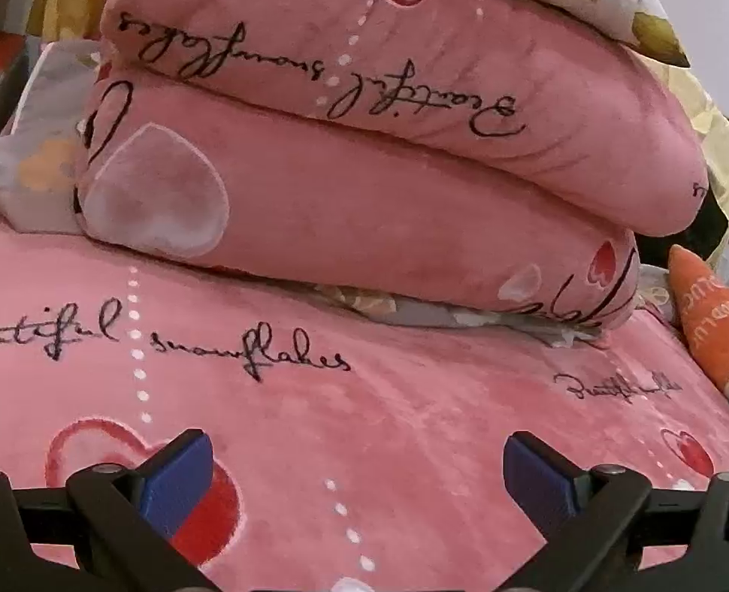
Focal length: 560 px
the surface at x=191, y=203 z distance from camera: 34.7 cm
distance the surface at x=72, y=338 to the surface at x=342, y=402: 16.3 cm
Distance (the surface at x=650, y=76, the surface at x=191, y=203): 46.5 cm
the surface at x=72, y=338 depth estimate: 26.9 cm
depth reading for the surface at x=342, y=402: 33.7 cm
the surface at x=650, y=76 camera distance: 49.2 cm
